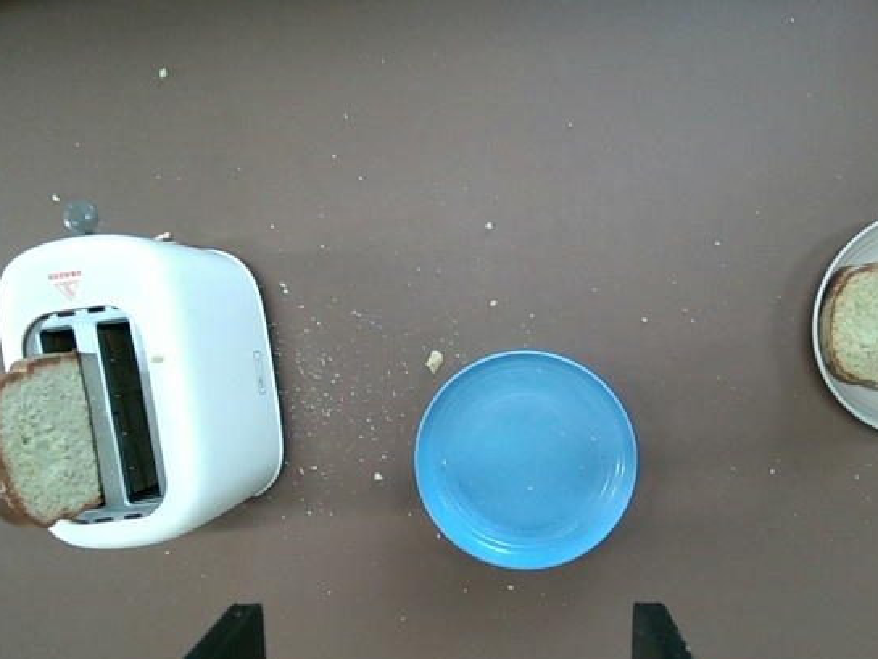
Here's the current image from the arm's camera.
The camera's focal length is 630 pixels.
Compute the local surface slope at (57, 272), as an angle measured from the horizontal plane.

Approx. 2 deg

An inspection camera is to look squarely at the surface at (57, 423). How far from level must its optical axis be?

Approx. 1 deg

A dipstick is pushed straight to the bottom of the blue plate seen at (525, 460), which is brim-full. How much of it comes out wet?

Approx. 0.019 meters

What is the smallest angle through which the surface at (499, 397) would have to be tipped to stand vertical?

Approx. 81 deg

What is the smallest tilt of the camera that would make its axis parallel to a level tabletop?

Approx. 82 deg

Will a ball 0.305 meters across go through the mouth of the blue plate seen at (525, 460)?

No

